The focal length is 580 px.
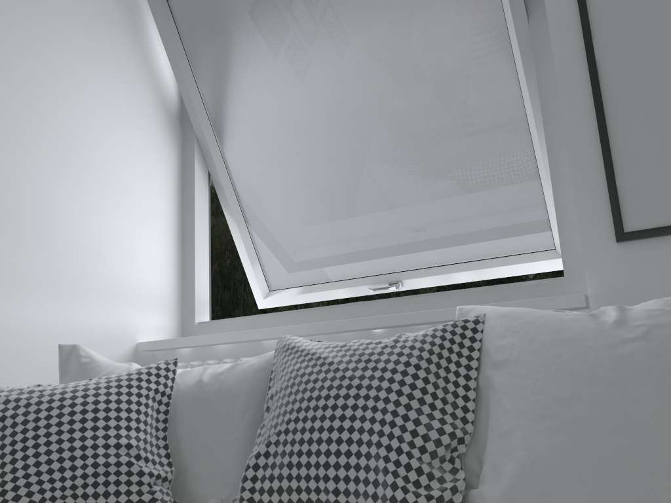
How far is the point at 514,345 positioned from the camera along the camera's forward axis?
1.02 m

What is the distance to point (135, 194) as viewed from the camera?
2.08 metres

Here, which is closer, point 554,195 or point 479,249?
point 554,195

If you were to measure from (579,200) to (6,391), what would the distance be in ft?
4.48

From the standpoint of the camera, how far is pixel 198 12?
84.8 inches

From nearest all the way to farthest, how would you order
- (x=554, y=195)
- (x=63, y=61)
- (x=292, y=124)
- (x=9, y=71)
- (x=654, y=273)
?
(x=654, y=273)
(x=554, y=195)
(x=9, y=71)
(x=63, y=61)
(x=292, y=124)

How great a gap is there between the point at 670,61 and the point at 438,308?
0.85m

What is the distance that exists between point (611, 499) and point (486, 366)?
0.34 m

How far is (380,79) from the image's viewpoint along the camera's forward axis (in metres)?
1.97

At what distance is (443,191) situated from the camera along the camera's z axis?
201cm

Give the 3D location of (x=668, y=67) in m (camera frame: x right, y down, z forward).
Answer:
(0.78, -0.43, 1.36)

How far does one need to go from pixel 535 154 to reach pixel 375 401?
3.74ft

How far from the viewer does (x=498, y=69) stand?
180cm

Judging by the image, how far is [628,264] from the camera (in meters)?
1.34

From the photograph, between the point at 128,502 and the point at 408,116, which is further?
the point at 408,116

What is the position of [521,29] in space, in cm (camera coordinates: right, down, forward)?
(55, -65, 171)

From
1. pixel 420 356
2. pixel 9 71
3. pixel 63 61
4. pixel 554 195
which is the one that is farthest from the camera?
pixel 63 61

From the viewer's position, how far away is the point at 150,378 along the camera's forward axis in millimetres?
1299

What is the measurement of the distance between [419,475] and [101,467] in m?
0.62

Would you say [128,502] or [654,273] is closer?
[128,502]

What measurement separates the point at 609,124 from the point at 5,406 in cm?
148

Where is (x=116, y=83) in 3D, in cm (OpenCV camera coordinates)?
(-78, -60, 208)

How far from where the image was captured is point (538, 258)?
1.94 metres
